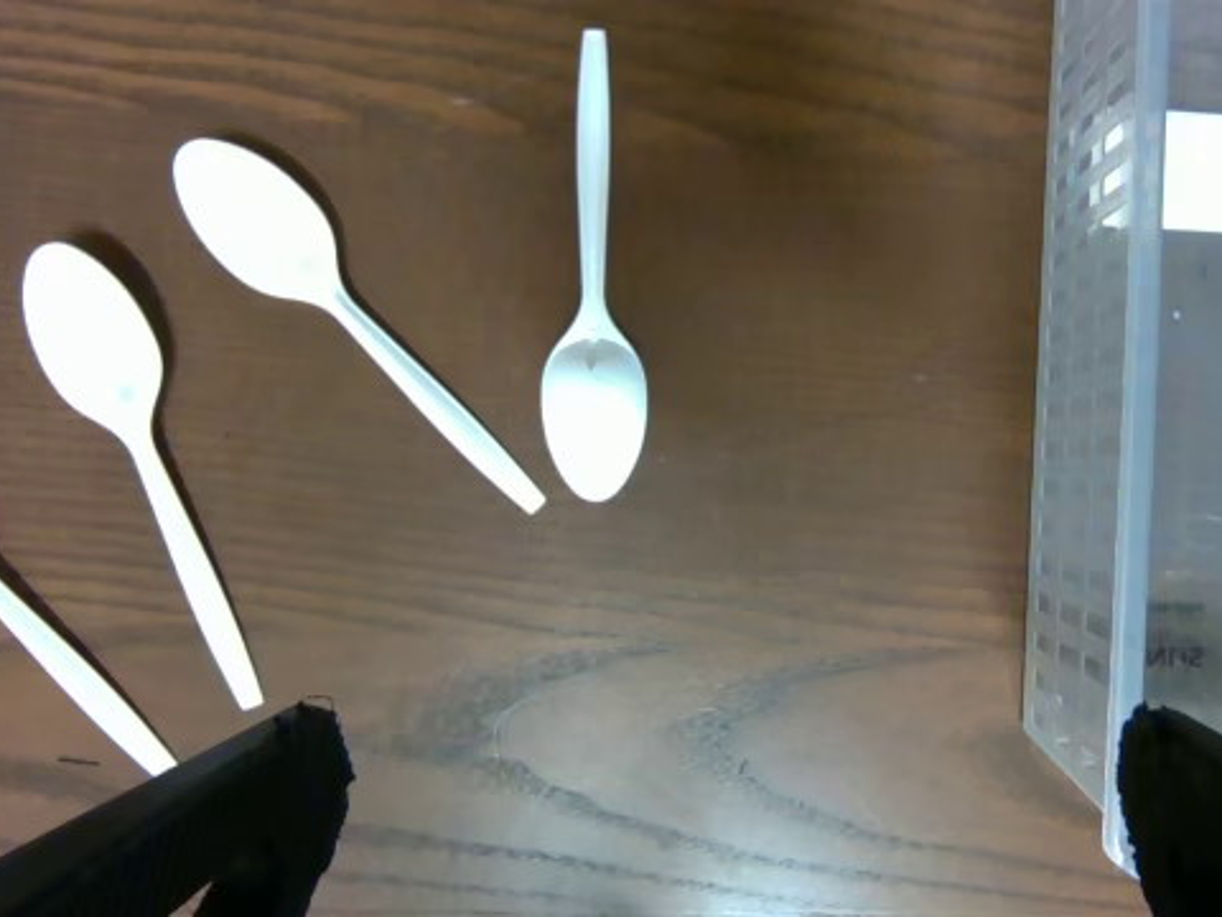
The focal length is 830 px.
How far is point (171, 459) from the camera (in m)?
0.288
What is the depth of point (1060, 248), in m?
0.296
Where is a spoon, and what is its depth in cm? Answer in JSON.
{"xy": [263, 227], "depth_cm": 28.7}
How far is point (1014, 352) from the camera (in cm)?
30.7
